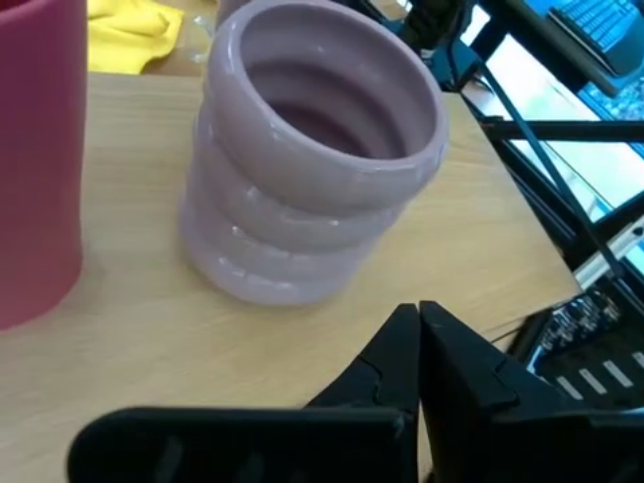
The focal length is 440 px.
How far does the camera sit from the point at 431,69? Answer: 60.2 cm
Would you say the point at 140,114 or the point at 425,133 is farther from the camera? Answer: The point at 140,114
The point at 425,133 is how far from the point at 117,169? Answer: 15.0 cm
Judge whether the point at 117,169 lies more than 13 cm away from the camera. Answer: Yes
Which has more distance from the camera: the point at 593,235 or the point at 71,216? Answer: The point at 593,235
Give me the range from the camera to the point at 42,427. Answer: 15.6 cm
